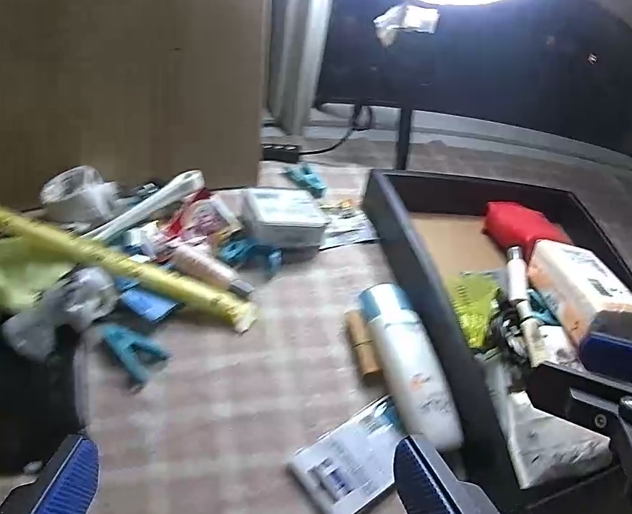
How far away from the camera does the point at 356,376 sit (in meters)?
0.329

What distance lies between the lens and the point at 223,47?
37.5 centimetres

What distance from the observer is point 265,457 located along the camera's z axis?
269 millimetres

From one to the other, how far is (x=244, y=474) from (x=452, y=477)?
206 millimetres

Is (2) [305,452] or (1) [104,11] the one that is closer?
(2) [305,452]

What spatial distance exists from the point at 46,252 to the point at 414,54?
1.400ft

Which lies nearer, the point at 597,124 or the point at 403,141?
the point at 403,141

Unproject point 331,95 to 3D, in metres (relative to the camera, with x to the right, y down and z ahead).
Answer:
(0.027, -0.225, 0.588)

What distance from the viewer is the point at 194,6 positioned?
1.129 ft

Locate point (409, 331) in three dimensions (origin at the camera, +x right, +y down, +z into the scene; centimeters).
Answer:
(7.3, 5.5, 33.1)

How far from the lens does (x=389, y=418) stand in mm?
300

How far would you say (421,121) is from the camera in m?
0.642

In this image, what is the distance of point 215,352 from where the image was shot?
318 mm

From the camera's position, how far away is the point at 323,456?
271mm

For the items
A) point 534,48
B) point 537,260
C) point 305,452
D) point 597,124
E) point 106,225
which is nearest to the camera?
point 305,452

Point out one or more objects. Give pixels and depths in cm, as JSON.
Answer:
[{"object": "black tray", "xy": [404, 230], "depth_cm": 39.0}, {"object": "leaflet", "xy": [346, 460], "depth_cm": 27.1}, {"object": "yellow tube", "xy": [117, 267], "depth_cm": 31.6}, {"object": "white bottle", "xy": [411, 363], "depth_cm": 31.2}, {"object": "wooden board", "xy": [23, 20], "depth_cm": 29.0}]

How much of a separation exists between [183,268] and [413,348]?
192 millimetres

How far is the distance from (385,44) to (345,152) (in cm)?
15.2
